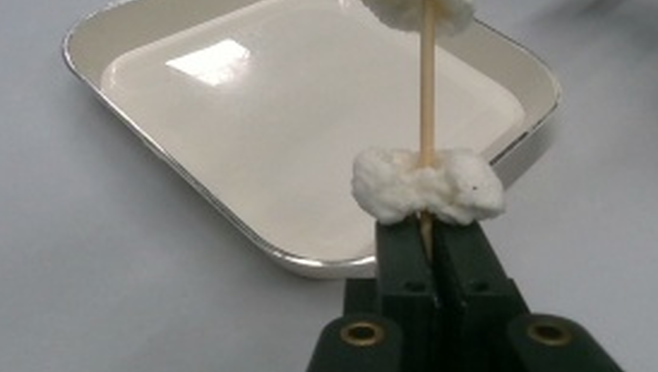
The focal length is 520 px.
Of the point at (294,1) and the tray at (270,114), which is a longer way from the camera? point at (294,1)
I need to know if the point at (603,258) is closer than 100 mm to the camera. no
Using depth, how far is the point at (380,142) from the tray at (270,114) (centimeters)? 4.4
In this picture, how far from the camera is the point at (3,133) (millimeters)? 189
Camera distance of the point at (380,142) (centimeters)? 20.1
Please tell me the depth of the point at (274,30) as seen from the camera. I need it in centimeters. 24.4
